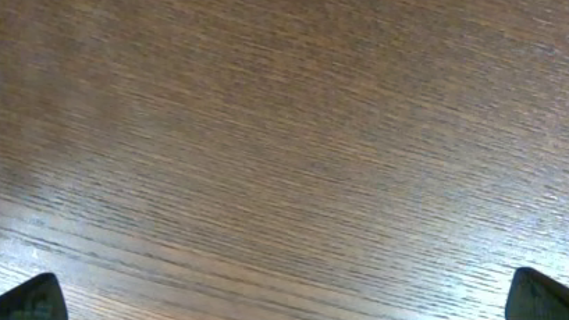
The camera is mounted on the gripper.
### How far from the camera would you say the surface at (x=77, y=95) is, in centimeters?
That's 17.0 centimeters.

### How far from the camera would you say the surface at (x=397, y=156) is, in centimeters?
That's 16.1 centimeters.

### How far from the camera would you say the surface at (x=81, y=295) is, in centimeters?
That's 20.6 centimeters.

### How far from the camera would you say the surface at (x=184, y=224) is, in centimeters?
That's 18.4 centimeters.

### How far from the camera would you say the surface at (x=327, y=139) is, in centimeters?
That's 16.3 centimeters.

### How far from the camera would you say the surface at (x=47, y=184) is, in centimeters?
That's 18.6 centimeters.

